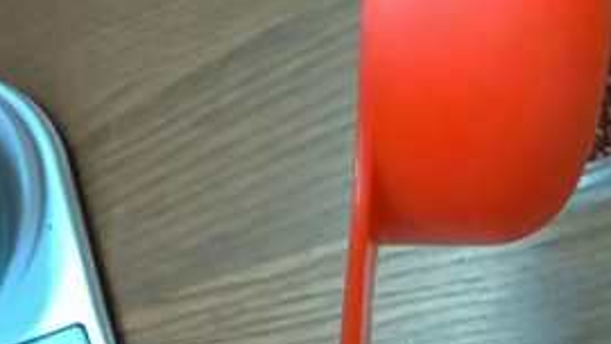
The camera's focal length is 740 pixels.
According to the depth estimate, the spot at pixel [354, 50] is 37.6 centimetres from the camera.
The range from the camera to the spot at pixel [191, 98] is 40.4 centimetres.
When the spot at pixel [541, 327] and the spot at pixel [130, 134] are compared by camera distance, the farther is the spot at pixel [130, 134].
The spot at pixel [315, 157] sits 37.6 centimetres from the camera.
